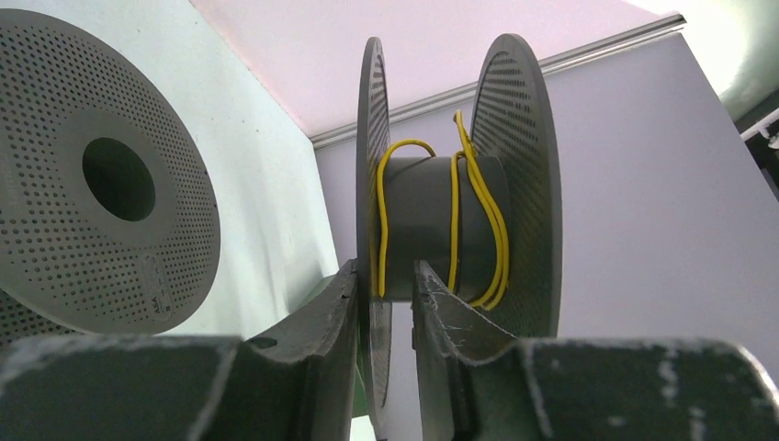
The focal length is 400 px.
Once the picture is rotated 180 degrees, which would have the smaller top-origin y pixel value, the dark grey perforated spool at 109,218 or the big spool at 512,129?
the dark grey perforated spool
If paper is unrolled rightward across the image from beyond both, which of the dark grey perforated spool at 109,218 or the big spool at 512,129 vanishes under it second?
the big spool
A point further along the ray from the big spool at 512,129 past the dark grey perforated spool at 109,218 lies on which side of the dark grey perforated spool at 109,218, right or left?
left
